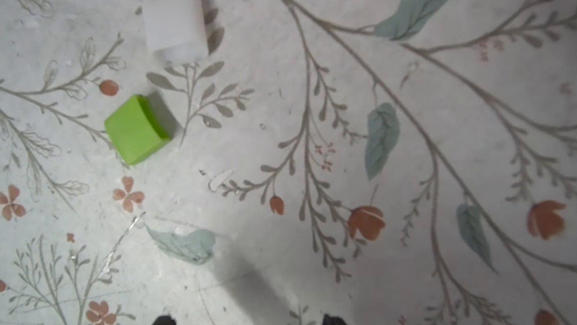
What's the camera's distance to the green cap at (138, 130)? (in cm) ~11.0 centimeters.
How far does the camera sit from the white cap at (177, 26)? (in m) ~0.105 meters.
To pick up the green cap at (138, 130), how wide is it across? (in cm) ~1.8 centimeters.
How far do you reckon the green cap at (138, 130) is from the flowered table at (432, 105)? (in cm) ~9.9 centimeters.
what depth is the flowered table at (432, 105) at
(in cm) ~9.9 centimeters.
